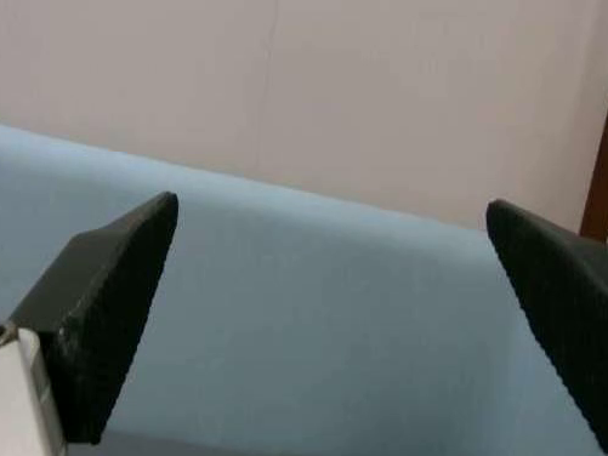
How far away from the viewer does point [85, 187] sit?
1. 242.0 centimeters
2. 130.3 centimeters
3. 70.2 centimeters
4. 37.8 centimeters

4. 37.8 centimeters

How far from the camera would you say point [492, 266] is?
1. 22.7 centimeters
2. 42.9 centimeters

2. 42.9 centimeters

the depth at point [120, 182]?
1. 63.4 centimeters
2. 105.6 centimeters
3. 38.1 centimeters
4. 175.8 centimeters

3. 38.1 centimeters

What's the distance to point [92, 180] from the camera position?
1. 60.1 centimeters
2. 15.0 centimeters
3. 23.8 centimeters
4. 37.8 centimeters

4. 37.8 centimeters

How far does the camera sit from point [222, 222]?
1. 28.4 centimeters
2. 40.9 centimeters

2. 40.9 centimeters

